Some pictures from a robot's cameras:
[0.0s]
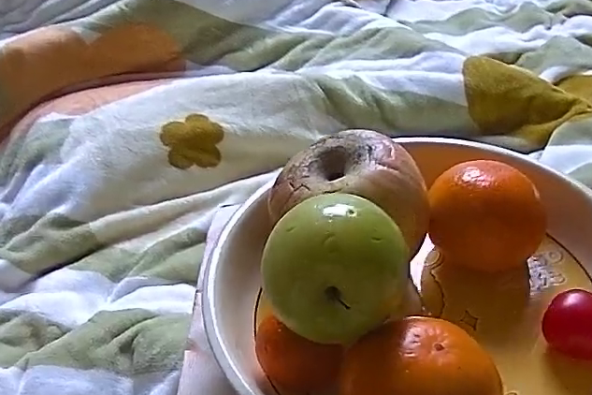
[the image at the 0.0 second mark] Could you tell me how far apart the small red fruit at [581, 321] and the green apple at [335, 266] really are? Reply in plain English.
About 11.2 centimeters, straight-line.
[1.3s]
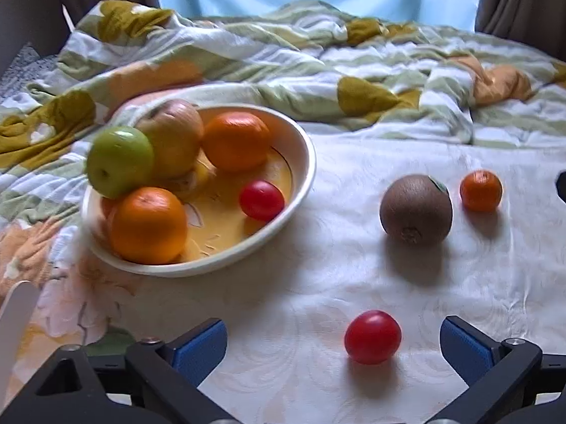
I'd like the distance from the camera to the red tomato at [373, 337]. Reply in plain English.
Depth: 19.8 centimeters.
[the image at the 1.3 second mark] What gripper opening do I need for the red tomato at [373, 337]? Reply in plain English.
roughly 3.3 centimeters
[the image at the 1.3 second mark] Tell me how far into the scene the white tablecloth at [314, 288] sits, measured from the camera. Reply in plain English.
The camera is 24.1 centimeters from the white tablecloth at [314, 288].
